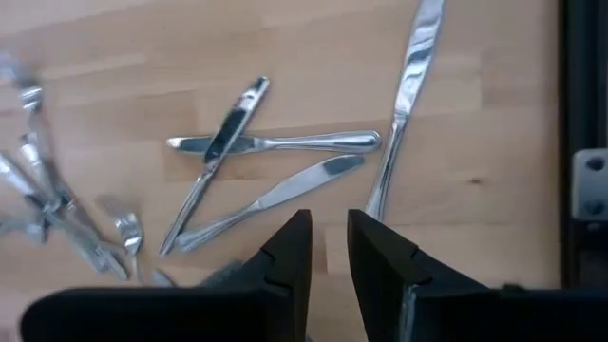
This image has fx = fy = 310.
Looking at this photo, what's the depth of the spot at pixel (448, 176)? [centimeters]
Roughly 25.8 cm.
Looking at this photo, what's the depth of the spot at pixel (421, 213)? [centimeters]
Roughly 26.7 cm.
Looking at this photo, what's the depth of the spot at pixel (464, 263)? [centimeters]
Roughly 26.2 cm.
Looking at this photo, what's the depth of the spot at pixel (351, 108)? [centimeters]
Roughly 27.5 cm.
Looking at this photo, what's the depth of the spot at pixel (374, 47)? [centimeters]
Roughly 26.4 cm.
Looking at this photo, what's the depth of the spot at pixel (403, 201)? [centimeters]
Roughly 27.1 cm.
